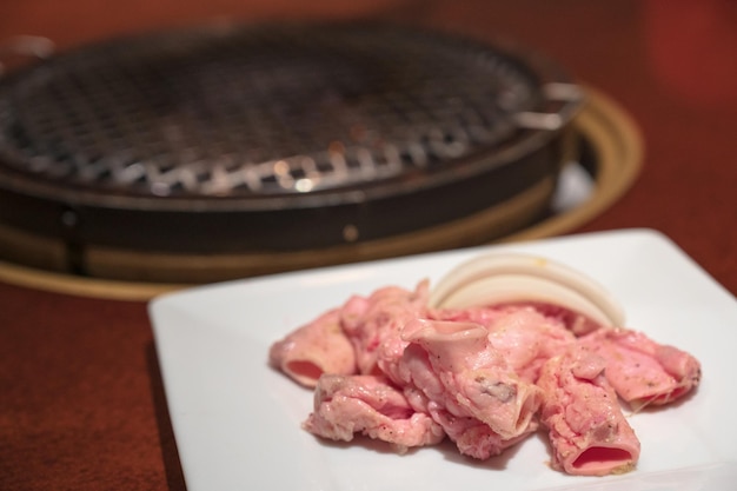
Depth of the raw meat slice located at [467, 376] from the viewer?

approx. 45.4 cm

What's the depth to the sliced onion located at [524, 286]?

approx. 50.9 cm

